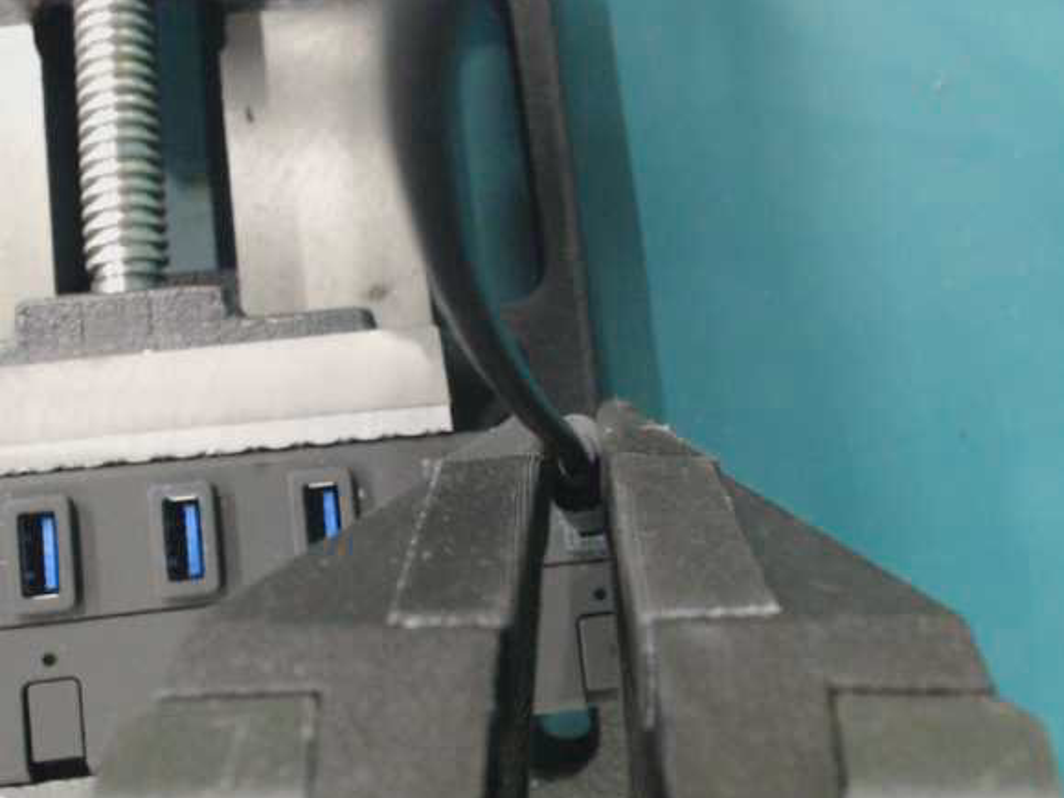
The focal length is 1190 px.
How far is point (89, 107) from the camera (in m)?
0.201
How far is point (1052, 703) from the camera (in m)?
0.249
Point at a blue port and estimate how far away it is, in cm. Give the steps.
Pixel: (33, 528)
Endpoints: (36, 514), (41, 597)
Apparent size = sqrt((41 - 36)^2 + (597 - 514)^2) = 83 px
Real size ≈ 1.2 cm
Distance = focal length * real size / apparent size = 1190 * 1.2 / 83 = 17.2 cm
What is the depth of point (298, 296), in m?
0.214
